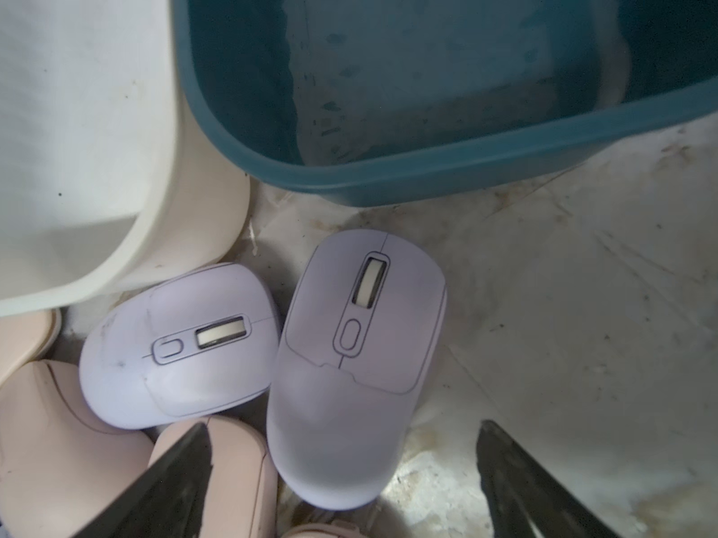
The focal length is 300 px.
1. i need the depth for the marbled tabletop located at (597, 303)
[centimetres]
12.2 cm
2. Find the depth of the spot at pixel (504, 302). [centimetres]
12.8 cm
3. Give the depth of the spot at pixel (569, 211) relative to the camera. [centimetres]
12.6 cm
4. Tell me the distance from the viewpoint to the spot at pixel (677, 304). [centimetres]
11.7 cm
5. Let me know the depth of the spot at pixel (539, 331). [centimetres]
12.5 cm
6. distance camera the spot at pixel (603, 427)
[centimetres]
11.9 cm
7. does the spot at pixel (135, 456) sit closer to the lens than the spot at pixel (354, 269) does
No
